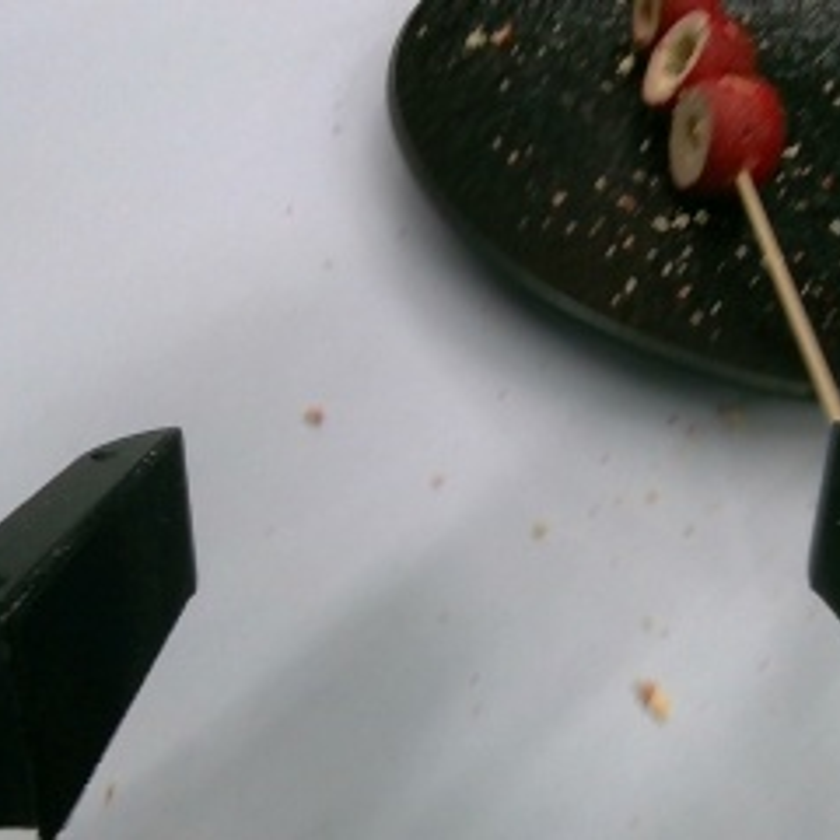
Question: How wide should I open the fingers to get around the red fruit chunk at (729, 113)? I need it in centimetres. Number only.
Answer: 2.7

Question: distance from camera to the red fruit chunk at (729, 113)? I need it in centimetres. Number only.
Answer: 18.8

